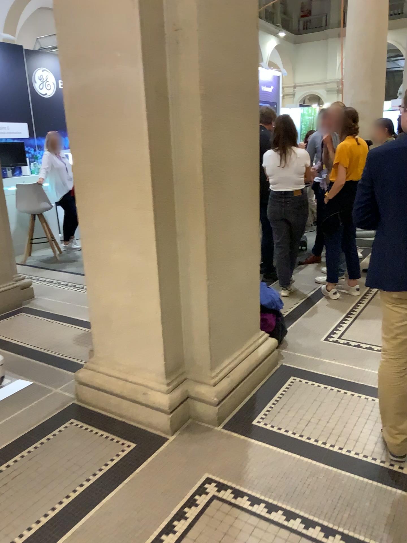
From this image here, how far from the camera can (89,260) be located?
100.0 inches

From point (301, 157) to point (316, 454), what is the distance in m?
2.71

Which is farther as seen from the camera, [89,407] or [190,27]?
[89,407]

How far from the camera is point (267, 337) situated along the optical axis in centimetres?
313

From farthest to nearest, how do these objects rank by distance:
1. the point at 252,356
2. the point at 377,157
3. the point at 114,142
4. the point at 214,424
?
the point at 252,356 → the point at 214,424 → the point at 114,142 → the point at 377,157

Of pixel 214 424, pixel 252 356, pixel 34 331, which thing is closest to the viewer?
pixel 214 424

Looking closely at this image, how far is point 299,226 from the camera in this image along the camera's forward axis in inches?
172

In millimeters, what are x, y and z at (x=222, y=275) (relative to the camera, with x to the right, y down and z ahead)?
(102, 33, 2525)

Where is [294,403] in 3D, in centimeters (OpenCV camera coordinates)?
(53, 77, 263)

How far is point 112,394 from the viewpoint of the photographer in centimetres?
258

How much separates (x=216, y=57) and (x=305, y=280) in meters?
3.14

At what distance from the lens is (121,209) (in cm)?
231

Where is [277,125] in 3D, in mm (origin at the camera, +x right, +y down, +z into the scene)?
(658, -1298, 4055)

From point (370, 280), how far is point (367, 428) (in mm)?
835

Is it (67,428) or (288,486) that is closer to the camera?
(288,486)

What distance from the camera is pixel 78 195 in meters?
2.45

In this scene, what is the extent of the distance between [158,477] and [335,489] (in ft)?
2.59

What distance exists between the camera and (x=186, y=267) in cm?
241

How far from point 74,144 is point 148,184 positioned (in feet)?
1.69

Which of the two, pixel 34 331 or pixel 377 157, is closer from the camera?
pixel 377 157

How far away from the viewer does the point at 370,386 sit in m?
2.78

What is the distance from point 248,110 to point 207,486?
1.94m

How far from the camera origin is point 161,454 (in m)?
2.25
